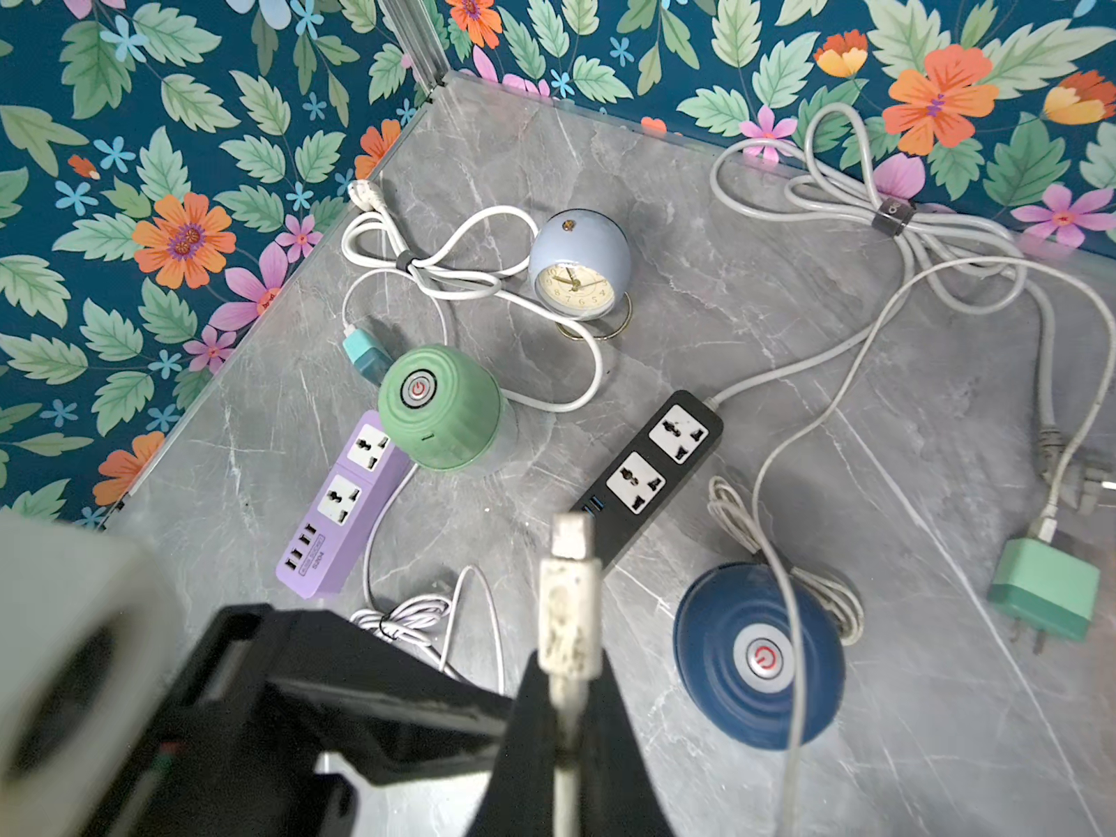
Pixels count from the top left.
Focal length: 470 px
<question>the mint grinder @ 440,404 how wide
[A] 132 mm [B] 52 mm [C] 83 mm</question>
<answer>[C] 83 mm</answer>
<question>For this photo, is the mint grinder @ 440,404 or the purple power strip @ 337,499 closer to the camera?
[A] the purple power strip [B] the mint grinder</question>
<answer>[B] the mint grinder</answer>
